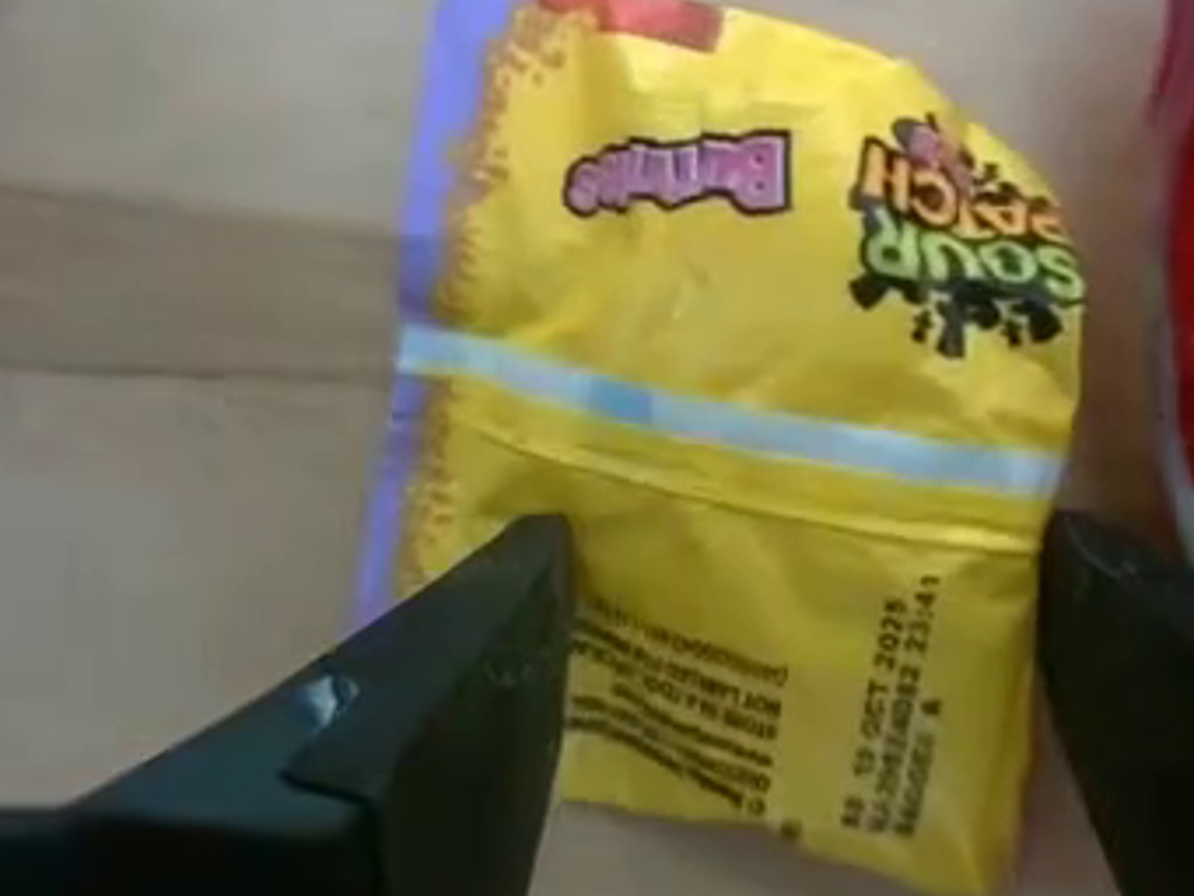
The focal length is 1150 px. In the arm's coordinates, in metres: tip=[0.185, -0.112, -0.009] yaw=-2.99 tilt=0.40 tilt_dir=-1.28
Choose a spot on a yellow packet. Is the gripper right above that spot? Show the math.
Yellow packet: at (747, 407)
Where the gripper would land: (834, 577)
Gap right in the picture ≈ -0.008 m
Gap up in the picture ≈ 0.015 m
Picture right, in the arm's axes = (cos(yaw), sin(yaw)) = (cos(-2.99), sin(-2.99)) = (-0.989, -0.151)
Picture up, in the arm's axes = (-sin(yaw), cos(yaw)) = (0.151, -0.989)
Move = gap right * picture right + gap up * picture up = -0.008 * (-0.989, -0.151) + 0.015 * (0.151, -0.989) = (0.010, -0.014) m
Goal = tip + move = (0.185, -0.112) + (0.010, -0.014) = (0.195, -0.126) m
Distance to move = sqrt(0.010^2 + (-0.014)^2) = 0.017 m
Lined up (within 0.02 m)? 0.017 < 0.02, so yes
